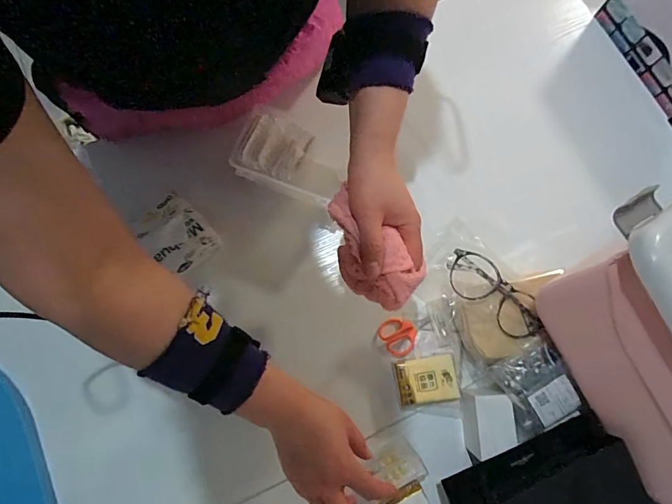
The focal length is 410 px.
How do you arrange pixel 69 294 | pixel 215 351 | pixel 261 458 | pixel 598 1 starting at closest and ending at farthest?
pixel 69 294 < pixel 215 351 < pixel 261 458 < pixel 598 1

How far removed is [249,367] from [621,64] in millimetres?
732

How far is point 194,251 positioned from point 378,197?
0.871 ft

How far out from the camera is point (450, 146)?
619 mm

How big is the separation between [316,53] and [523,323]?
431 millimetres

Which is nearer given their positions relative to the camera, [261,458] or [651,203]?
[651,203]

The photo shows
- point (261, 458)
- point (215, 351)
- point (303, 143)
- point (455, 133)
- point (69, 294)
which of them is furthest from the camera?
point (455, 133)

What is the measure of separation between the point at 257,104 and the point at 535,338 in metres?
0.452

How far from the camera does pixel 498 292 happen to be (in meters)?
0.490

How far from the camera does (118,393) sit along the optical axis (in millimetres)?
530

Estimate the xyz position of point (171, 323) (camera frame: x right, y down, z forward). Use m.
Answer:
(-0.137, 0.059, 0.345)

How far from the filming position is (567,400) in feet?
1.485

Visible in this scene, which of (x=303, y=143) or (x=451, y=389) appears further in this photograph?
(x=303, y=143)

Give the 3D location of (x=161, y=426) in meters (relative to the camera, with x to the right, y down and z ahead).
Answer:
(-0.221, 0.220, 0.523)

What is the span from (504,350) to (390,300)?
0.595 feet

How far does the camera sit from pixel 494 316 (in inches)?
19.24

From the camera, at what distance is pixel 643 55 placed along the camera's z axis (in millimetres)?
636

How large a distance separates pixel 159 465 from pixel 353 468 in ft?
0.869

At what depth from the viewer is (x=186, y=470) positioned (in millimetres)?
501

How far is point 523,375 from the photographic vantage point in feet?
1.546

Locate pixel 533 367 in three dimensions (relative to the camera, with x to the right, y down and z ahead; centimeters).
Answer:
(22.5, 13.1, 47.0)

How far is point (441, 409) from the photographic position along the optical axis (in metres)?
0.540
